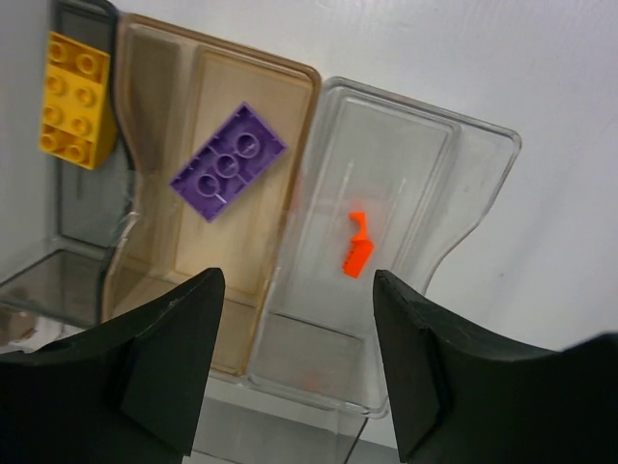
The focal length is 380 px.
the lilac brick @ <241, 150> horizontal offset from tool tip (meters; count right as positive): -0.031
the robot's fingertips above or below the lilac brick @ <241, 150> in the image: below
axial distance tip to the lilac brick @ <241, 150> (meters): 0.078
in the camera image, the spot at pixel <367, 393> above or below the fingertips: below
